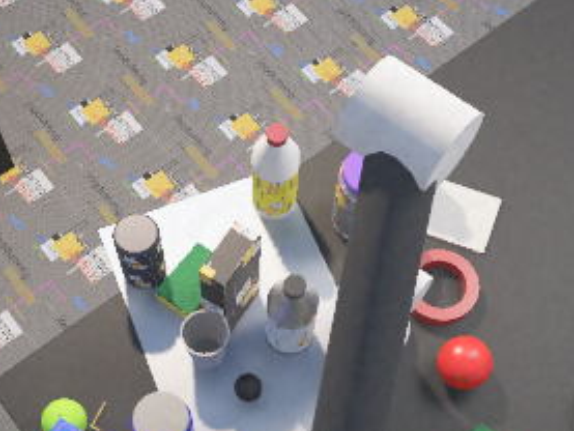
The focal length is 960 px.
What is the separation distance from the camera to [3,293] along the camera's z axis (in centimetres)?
237.7

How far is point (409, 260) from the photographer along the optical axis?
0.787 meters

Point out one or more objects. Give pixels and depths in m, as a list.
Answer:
- sponge (185, 282): 1.379 m
- bottle (274, 173): 1.345 m
- jar (164, 429): 1.184 m

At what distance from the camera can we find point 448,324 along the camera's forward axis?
54.89 inches

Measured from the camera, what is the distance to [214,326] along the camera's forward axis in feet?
4.368

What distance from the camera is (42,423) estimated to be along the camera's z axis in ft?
4.143

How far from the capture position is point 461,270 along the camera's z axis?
1412mm

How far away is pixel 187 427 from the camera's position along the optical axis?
1189mm

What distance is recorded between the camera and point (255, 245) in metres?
1.245
